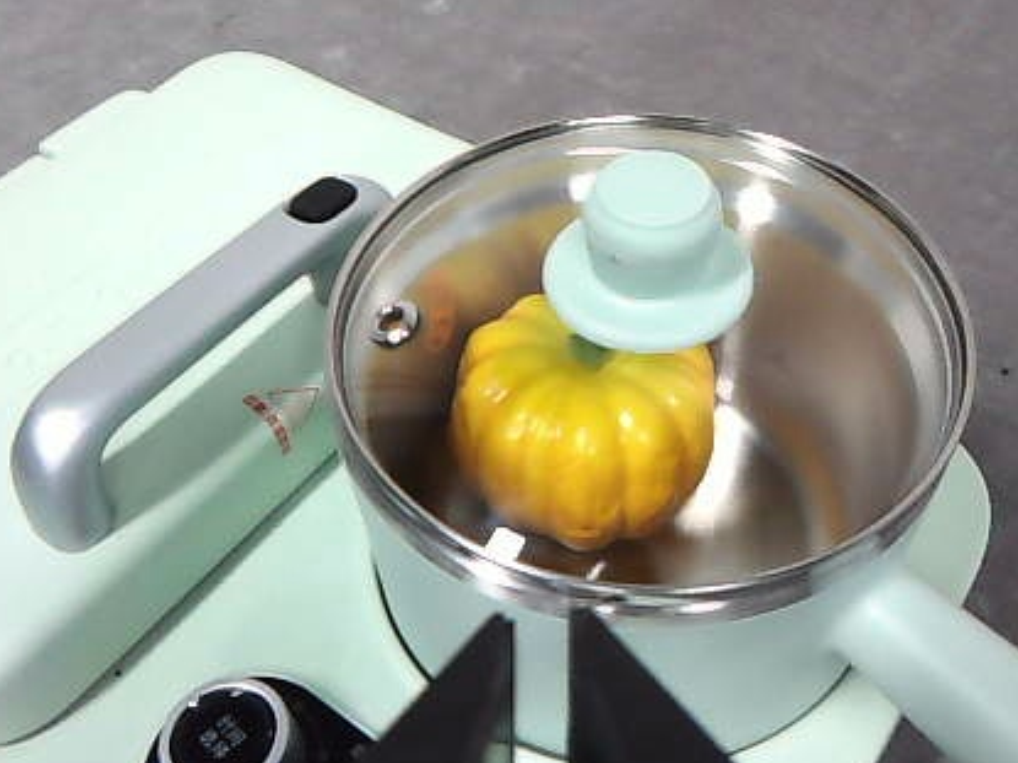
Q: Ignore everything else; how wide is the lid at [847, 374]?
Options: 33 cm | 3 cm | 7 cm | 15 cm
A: 15 cm
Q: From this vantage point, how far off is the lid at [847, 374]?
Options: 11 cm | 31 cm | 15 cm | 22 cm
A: 31 cm
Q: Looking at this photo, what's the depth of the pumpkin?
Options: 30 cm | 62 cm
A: 30 cm
